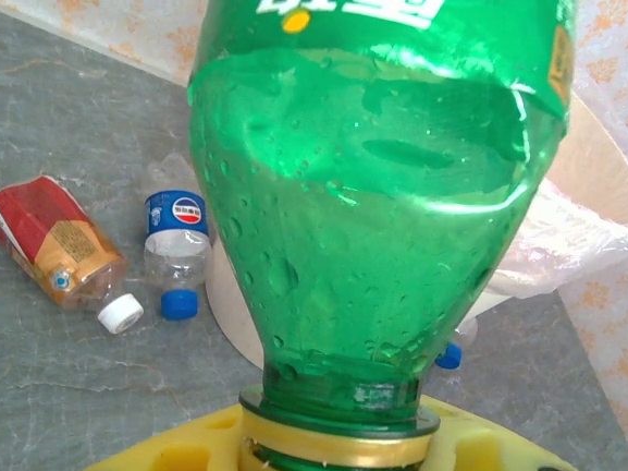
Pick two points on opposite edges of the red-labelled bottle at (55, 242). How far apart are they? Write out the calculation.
Actual size ~ 13.5 cm
Opposite edges: (7, 187), (129, 327)
Size in pixels = sqrt((129 - 7)**2 + (327 - 187)**2) = 186 px
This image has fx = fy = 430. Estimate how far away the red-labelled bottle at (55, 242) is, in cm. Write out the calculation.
Distance = focal length * actual size / size in pixels = 430 * 13.5 / 186 = 31.2 cm
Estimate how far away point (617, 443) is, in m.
0.646
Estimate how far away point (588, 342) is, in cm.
81.0
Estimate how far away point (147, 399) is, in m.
0.339
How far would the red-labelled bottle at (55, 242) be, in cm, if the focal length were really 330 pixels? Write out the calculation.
Distance = focal length * actual size / size in pixels = 330 * 13.5 / 186 = 24.0 cm
